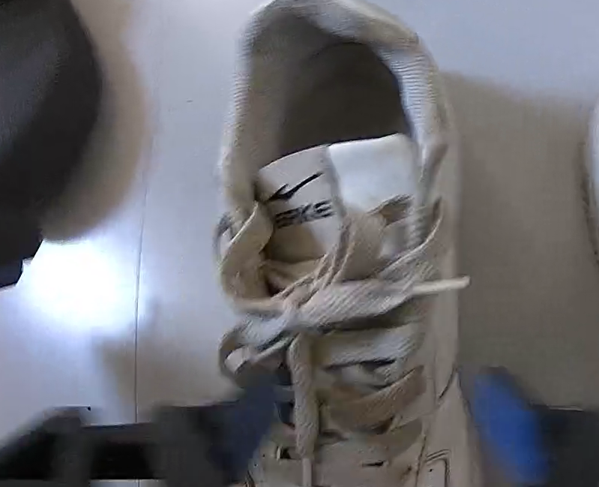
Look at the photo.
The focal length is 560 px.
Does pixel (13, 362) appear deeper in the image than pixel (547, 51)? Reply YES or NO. YES.
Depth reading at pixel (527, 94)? Estimated at 273 millimetres.
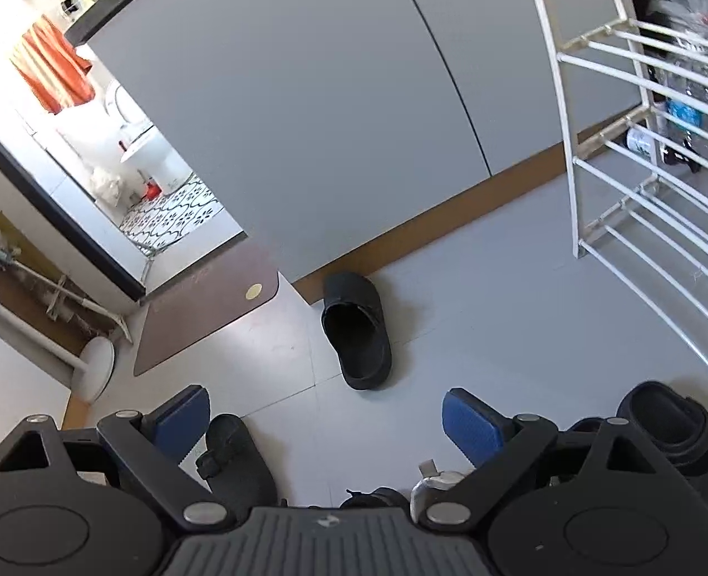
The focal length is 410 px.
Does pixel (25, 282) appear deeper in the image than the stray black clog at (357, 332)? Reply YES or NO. YES.
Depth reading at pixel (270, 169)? Estimated at 701 millimetres.
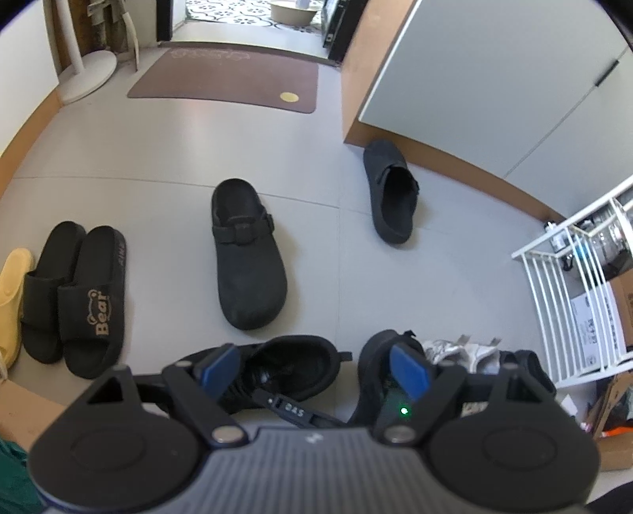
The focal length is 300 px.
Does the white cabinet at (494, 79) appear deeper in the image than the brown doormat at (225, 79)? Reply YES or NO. NO.
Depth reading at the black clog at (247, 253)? Estimated at 436 millimetres.
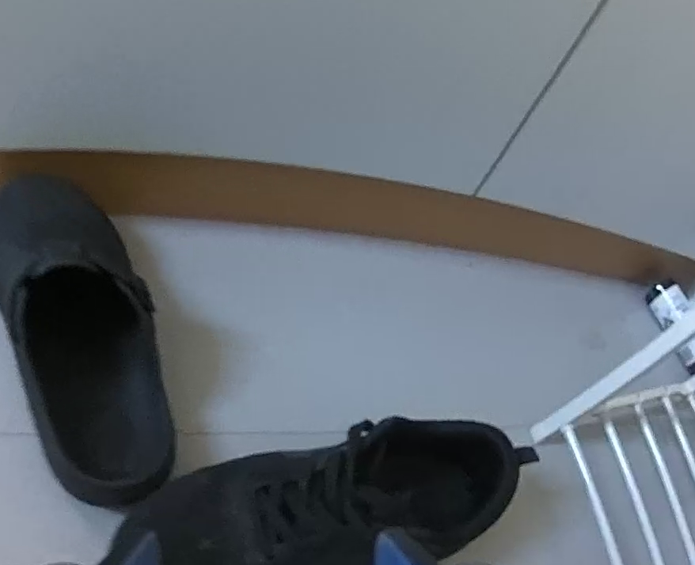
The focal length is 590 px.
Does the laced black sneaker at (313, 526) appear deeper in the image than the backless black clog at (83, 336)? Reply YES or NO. NO.
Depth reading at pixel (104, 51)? Estimated at 396 millimetres.
